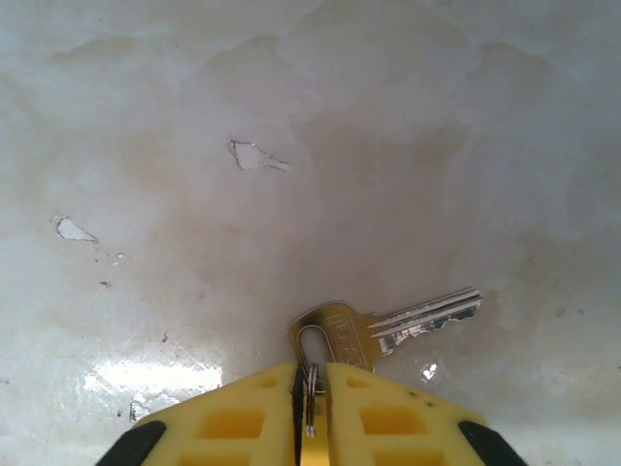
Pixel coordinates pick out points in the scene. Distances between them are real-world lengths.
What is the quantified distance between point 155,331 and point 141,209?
1.31 inches

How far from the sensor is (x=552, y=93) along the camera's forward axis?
0.10 metres

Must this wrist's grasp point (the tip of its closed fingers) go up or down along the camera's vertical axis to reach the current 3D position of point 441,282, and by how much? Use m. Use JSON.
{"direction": "up", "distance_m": 0.023}

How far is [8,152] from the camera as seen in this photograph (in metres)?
0.10

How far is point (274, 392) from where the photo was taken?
74mm

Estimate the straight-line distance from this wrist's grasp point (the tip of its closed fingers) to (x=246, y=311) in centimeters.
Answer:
2.5

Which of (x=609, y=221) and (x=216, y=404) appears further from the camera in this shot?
(x=609, y=221)

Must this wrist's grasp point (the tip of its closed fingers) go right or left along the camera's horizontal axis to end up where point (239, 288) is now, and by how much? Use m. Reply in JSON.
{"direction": "left", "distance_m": 0.020}

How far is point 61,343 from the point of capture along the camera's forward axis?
0.10 metres

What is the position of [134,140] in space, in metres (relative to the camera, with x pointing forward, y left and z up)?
(0.099, 0.046, 0.025)

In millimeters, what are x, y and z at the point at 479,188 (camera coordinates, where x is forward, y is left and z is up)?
(100, -44, 13)

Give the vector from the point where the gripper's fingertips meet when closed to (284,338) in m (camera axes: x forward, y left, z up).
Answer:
(0.010, 0.008, 0.008)

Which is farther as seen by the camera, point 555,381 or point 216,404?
point 555,381

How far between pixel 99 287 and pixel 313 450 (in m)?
0.07

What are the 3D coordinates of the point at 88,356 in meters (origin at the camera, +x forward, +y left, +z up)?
(0.104, 0.061, -0.033)

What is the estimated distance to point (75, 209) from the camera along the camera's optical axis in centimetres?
10.0

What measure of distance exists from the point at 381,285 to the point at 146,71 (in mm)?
83

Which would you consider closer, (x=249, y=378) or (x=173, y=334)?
(x=249, y=378)

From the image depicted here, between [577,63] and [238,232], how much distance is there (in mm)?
97

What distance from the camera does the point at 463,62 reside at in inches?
3.80

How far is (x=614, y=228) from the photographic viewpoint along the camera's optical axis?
100mm

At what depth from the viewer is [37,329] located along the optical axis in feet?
0.34

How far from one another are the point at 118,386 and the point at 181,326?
2.5cm

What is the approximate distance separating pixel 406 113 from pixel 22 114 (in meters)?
0.10

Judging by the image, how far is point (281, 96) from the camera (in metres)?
0.10
